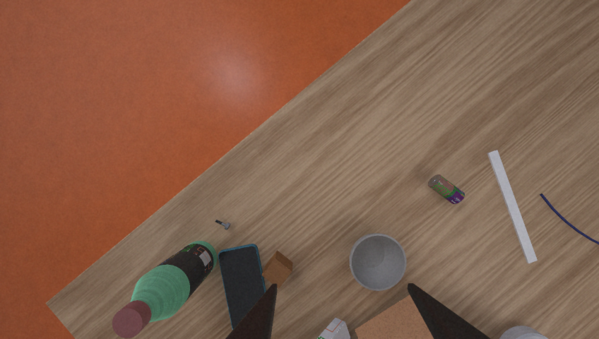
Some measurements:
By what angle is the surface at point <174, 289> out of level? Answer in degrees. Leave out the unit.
61
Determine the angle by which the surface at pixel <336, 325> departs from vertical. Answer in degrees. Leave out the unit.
1
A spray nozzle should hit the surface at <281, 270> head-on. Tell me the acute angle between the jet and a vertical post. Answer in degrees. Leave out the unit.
0
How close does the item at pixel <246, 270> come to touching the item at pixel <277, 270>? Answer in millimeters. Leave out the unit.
5
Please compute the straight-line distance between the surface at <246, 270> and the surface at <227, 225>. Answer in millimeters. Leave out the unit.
84
